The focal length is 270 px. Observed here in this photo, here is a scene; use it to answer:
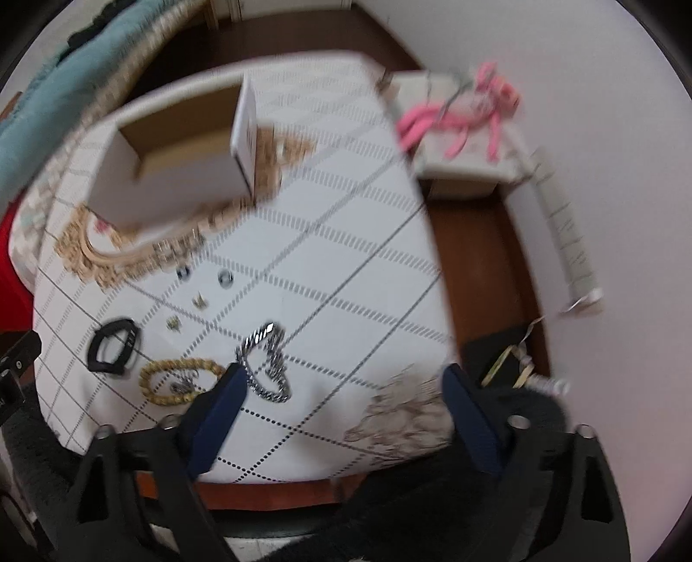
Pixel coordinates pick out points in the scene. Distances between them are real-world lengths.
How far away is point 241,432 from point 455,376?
7.40 inches

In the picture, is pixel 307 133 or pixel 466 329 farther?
pixel 466 329

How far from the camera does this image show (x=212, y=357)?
0.680ft

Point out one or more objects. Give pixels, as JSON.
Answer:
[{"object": "silver chain", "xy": [265, 363]}, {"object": "black wristband", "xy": [113, 346]}]

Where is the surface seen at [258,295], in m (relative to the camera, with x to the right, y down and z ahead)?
(-0.074, 0.002, 0.221)

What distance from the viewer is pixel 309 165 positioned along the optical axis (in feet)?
0.826

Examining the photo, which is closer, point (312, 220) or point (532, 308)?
point (312, 220)

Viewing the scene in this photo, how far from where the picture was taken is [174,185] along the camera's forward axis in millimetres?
183

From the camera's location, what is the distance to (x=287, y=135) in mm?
259

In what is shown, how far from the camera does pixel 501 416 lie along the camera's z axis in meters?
0.068

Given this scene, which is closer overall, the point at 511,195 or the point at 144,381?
the point at 144,381

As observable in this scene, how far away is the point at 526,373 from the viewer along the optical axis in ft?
1.964

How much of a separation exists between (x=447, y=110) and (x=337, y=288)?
2.221ft

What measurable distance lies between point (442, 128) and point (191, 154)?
2.088 ft

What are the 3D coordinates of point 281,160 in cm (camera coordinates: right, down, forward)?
(-6.6, -14.1, 25.1)

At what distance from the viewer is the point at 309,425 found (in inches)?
7.95

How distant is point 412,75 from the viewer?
60.2 centimetres

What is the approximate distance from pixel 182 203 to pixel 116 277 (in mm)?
116
